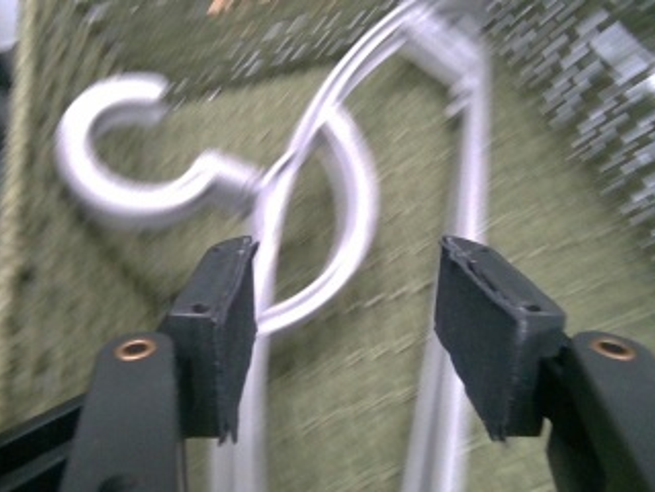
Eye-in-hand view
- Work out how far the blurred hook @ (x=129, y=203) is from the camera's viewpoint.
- 16.3cm
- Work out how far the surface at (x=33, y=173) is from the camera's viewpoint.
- 13.7cm
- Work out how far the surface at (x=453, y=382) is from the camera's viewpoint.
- 19.9cm
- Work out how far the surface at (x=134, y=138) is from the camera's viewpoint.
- 26.8cm
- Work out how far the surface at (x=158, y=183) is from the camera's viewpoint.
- 26.2cm
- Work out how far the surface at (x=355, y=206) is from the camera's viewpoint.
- 20.7cm
